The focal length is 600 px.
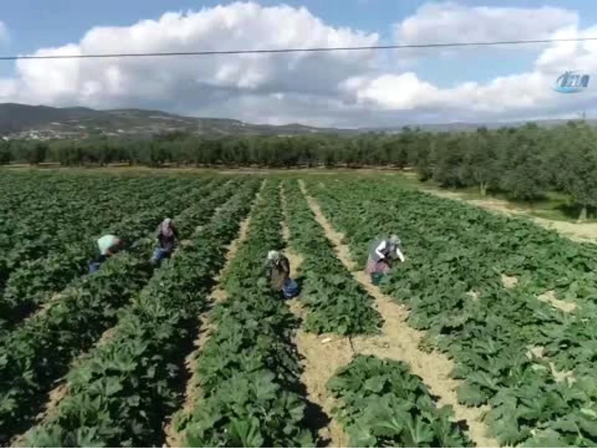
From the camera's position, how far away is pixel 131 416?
7.78m

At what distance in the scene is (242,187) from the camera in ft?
177

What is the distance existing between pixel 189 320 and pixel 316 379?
3816 millimetres

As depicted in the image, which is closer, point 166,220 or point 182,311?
point 182,311

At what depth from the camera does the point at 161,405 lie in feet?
28.4

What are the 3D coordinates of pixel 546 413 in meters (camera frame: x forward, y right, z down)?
(7.76, 3.12, 2.40)

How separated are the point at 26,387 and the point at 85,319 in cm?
300

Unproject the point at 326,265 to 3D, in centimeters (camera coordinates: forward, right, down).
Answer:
(1756, 82, 121)

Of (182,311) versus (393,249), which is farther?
(393,249)

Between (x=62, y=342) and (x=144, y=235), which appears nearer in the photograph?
(x=62, y=342)

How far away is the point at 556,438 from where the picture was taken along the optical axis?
7025 mm

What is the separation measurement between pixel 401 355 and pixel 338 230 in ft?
55.4

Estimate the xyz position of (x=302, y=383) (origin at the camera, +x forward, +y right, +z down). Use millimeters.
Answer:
(10176, 68, 2709)

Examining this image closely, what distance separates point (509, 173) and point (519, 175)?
1587mm

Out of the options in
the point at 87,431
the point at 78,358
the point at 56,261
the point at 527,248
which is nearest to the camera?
the point at 87,431

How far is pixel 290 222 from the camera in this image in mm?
29290

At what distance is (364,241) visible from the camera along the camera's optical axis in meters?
23.3

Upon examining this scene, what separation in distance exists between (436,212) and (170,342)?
79.2 ft

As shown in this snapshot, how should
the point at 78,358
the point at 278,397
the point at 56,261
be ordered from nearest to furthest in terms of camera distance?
the point at 278,397 < the point at 78,358 < the point at 56,261

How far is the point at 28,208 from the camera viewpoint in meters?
31.4

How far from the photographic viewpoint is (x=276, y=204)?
38646 mm

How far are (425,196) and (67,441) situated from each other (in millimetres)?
39876

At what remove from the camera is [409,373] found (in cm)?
963
